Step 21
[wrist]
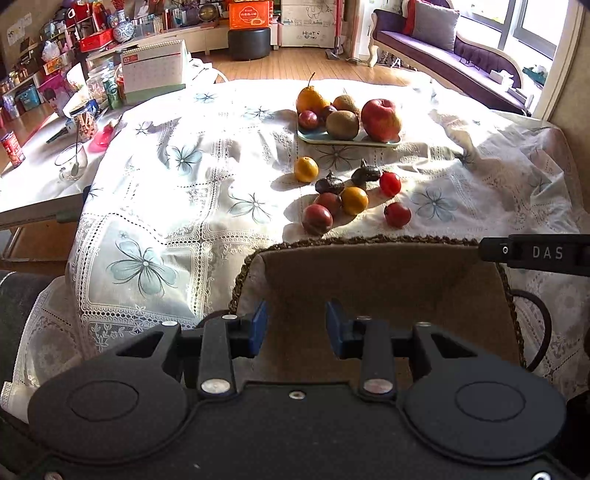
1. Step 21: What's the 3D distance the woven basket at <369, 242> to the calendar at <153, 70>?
About 975 mm.
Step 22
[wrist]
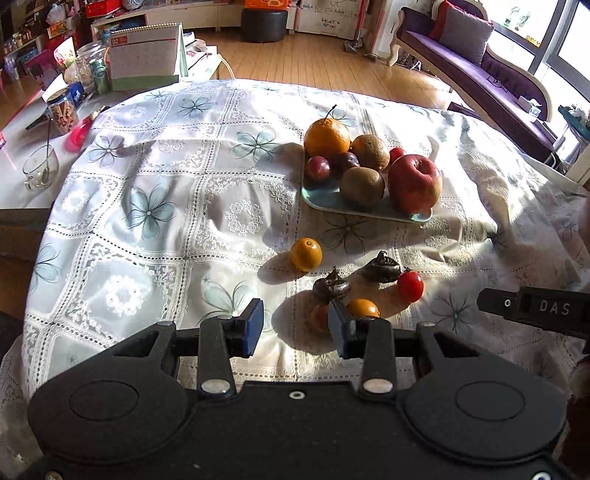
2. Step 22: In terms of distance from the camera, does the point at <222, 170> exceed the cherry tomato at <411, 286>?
Yes.
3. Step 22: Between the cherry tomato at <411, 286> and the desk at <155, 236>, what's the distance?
323 mm or so.
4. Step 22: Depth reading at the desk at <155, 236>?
Close to 320 mm.
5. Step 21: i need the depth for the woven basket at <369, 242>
Roughly 225 mm from the viewpoint.
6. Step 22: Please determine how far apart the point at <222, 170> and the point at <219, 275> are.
Approximately 155 mm.
